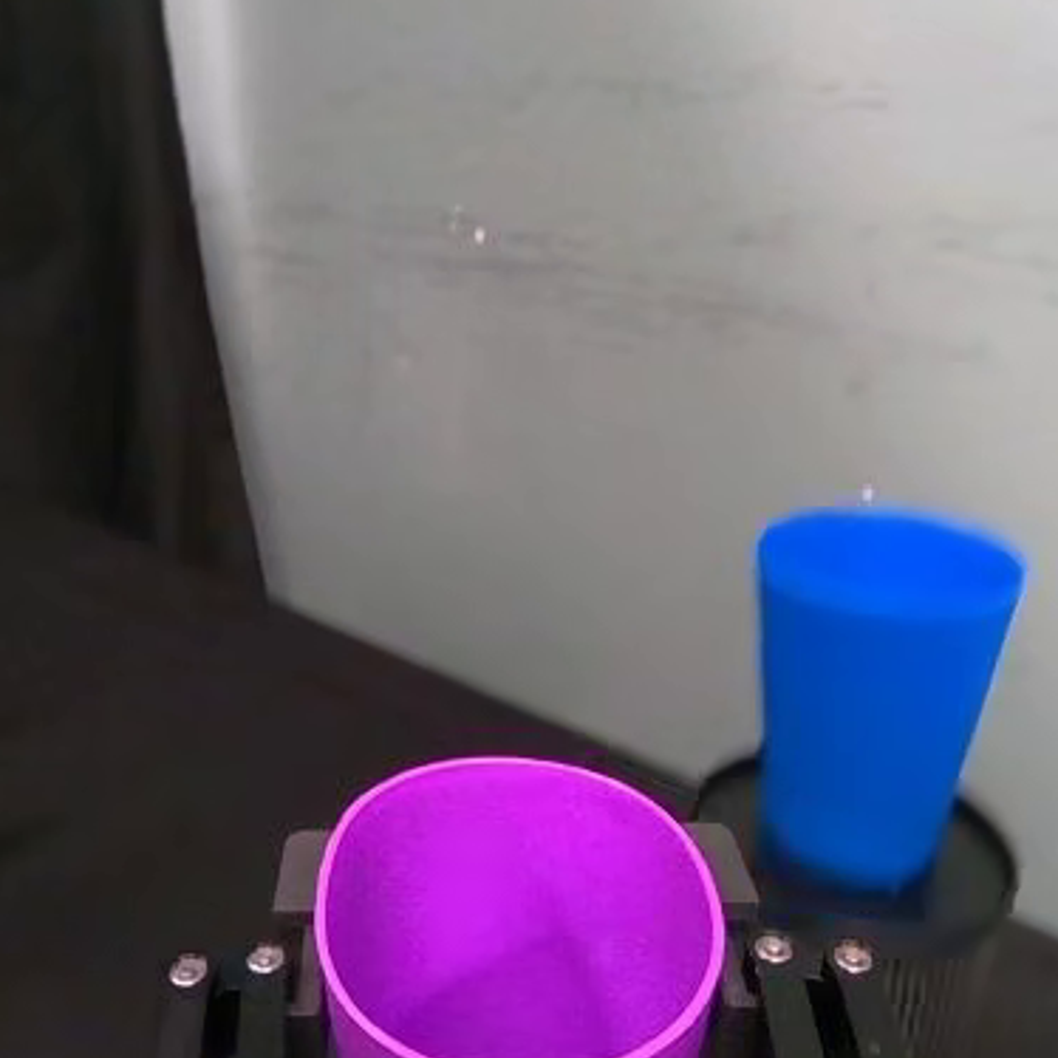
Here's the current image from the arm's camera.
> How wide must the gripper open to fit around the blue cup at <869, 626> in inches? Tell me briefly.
It's about 2.0 in across.
